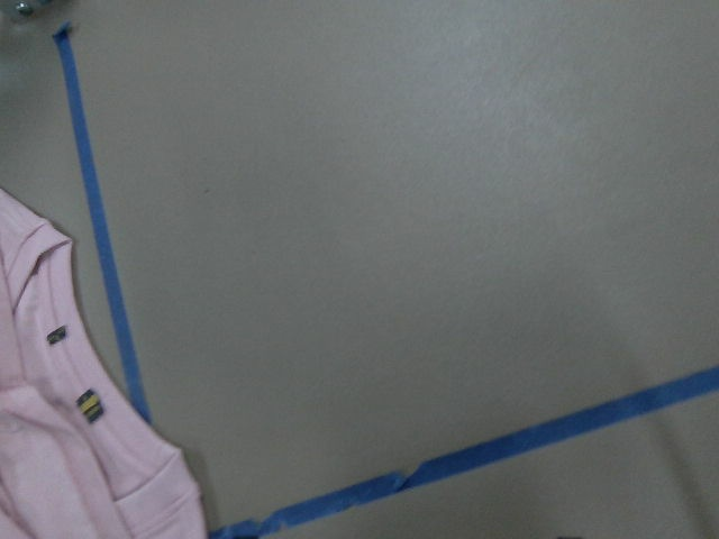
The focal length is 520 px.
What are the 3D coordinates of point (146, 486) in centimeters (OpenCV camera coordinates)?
(-11.5, 11.8, 27.9)

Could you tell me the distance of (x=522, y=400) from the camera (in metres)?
0.245

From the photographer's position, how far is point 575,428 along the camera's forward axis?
237 millimetres

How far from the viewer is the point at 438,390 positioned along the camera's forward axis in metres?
0.256

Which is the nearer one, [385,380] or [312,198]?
[385,380]

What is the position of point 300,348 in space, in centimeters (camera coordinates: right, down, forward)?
(-3.2, 4.3, 27.7)

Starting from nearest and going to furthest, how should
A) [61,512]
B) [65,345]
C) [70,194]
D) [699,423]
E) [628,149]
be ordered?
[699,423] → [628,149] → [61,512] → [65,345] → [70,194]

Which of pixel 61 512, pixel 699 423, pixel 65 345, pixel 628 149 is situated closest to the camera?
pixel 699 423

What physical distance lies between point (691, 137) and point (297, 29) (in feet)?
0.744

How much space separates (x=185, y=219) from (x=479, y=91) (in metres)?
0.184

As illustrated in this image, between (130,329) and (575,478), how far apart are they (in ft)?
0.820

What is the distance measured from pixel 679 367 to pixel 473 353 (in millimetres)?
90

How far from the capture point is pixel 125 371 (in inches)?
11.86

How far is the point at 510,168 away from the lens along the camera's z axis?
27.0 centimetres

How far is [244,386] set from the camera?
0.922ft

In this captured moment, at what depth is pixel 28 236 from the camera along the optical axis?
336mm

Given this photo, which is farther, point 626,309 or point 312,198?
point 312,198

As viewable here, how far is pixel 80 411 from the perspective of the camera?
299mm

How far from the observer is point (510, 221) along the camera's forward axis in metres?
0.264

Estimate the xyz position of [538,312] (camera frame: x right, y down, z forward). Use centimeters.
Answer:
(8.6, 2.2, 25.2)

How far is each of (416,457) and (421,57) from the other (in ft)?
0.708

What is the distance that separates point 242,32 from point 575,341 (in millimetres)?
269

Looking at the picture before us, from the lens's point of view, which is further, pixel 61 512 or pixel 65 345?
pixel 65 345
